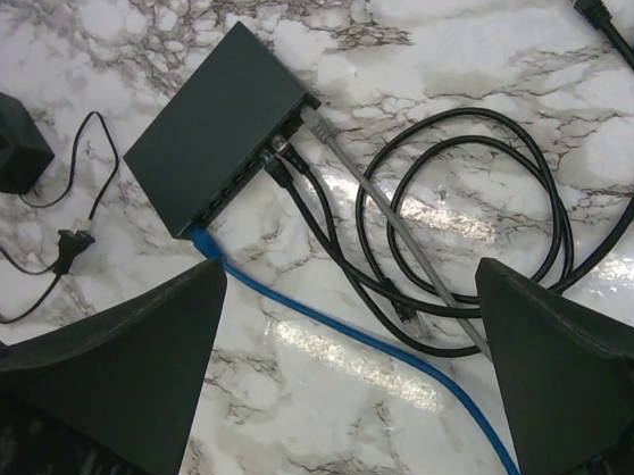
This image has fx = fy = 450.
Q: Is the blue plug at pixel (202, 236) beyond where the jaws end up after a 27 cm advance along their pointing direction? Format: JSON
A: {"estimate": false}
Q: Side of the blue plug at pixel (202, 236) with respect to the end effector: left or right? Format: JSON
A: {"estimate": "left"}
